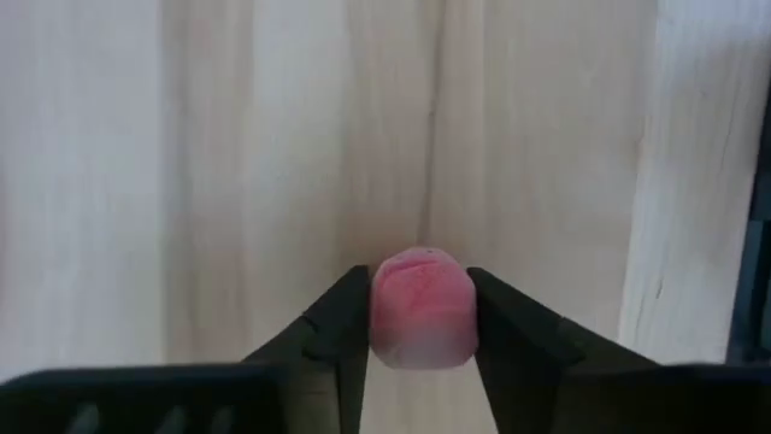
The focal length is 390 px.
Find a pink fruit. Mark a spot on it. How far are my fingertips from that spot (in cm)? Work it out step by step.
Where the fingertips would meet: pixel (424, 288), depth ≈ 11.0 cm
Pink fruit: pixel (424, 295), depth ≈ 8.8 cm
Forward = object depth - fingertip depth = 8.8 - 11.0 = -2.2 cm
Right of the fingertips ≈ -0.2 cm
Down from the fingertips ≈ -0.2 cm
Distance = √(forward² + right² + down²) = √((-2.2)² + (-0.2)² + (-0.2)²) = 2.2 cm
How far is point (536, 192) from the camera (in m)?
0.119
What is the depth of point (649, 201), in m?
0.126
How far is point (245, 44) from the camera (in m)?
0.103
